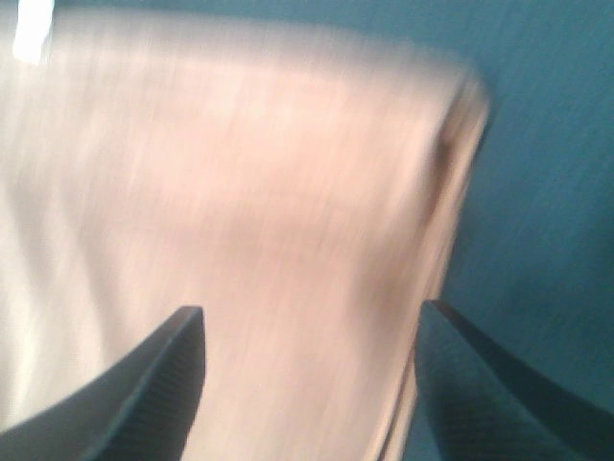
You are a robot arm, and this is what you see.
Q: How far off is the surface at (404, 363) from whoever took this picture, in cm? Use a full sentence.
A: Measured from the camera, the surface at (404, 363) is 17.3 cm away.
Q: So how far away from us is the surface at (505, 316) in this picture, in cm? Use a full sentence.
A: The camera is separated from the surface at (505, 316) by 16.5 cm.
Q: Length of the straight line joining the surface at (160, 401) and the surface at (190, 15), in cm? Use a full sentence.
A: The vector from the surface at (160, 401) to the surface at (190, 15) has a length of 20.8 cm.
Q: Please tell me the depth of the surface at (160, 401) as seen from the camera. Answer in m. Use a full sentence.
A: In camera coordinates, the surface at (160, 401) has a depth of 0.087 m.
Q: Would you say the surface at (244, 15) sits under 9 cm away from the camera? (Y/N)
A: N
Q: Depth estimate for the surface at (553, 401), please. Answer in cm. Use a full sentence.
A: The surface at (553, 401) has a depth from the camera of 7.4 cm.
